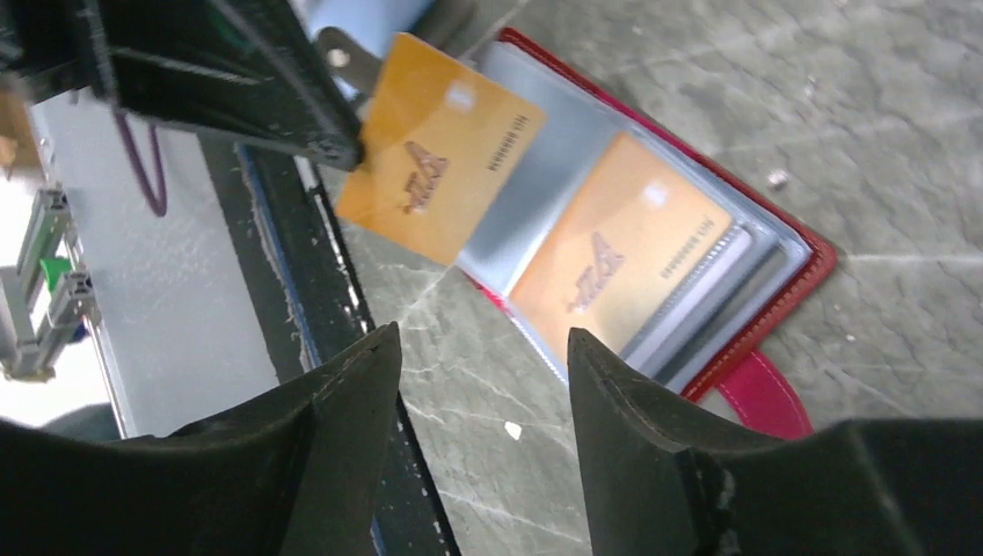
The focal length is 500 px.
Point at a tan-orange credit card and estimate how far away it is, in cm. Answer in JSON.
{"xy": [452, 127], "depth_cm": 17.3}
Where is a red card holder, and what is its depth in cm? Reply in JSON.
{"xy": [821, 265], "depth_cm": 15.8}
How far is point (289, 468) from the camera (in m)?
0.073
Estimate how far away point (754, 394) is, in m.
0.175
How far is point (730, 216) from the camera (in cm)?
15.7
